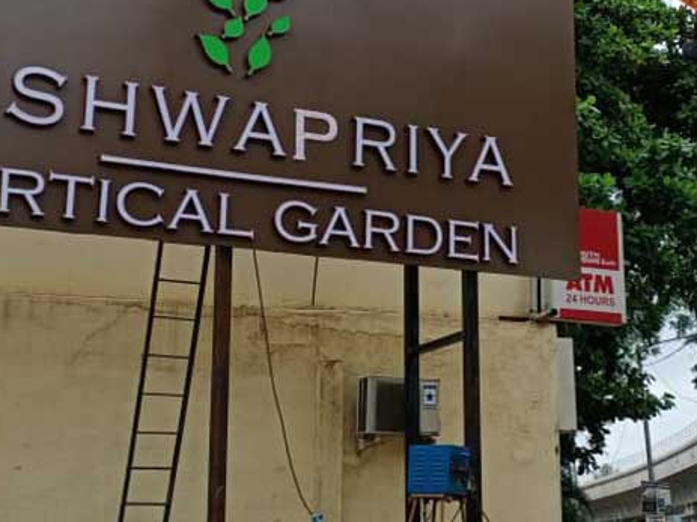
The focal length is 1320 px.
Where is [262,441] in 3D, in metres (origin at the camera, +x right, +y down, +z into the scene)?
(-0.84, 1.78, 13.13)

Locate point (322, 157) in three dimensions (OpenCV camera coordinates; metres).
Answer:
(-0.22, -0.88, 11.20)

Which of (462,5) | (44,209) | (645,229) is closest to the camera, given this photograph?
(44,209)

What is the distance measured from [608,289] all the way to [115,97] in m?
6.87

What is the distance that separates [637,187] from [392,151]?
30.5 ft

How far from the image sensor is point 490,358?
46.2ft

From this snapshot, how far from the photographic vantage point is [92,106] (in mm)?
10526

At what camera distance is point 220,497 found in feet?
33.8

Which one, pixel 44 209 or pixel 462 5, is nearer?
pixel 44 209

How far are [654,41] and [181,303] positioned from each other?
39.1 ft

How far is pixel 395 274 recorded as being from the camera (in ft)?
46.4

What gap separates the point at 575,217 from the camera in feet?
39.6

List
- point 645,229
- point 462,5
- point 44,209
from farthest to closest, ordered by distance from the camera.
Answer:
point 645,229 → point 462,5 → point 44,209

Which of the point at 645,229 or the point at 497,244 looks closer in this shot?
the point at 497,244

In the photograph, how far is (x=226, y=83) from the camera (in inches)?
435

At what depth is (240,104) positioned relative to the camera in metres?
11.0

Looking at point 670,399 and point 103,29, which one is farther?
point 670,399

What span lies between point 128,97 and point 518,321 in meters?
5.48

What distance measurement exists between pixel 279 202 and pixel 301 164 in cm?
39

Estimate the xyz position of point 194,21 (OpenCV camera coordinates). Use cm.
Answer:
(-128, -200, 1106)

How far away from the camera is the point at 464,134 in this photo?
1180 centimetres

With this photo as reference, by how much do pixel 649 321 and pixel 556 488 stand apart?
24.1ft

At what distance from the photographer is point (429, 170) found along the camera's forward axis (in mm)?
11582
